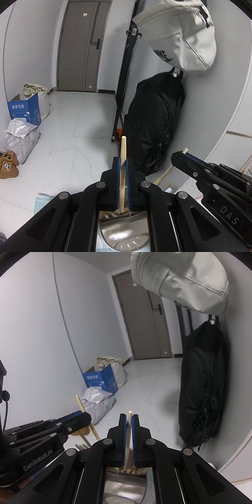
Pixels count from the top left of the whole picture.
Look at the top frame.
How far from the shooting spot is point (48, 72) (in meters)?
1.683

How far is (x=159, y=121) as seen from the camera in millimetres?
359

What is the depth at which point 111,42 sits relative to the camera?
5.899ft

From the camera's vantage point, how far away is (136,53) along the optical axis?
1.053 metres

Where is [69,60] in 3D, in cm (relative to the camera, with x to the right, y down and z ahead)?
(-106.2, -125.4, 184.5)

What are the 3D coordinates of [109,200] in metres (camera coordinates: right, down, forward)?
(-0.010, 0.047, 0.066)

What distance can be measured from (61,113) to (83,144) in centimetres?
69.9

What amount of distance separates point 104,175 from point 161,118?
11.84 inches

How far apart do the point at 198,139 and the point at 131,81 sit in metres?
0.955

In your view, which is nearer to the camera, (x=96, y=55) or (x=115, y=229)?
(x=115, y=229)

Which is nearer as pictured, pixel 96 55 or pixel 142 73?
pixel 142 73

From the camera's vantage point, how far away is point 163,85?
0.378 meters

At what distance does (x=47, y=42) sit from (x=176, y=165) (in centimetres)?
224.5

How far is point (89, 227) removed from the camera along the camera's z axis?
3.9 centimetres

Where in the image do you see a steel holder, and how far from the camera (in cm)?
(122,230), 20.7 cm

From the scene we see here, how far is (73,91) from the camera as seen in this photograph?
7.088 feet

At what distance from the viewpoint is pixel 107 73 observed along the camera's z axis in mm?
2152
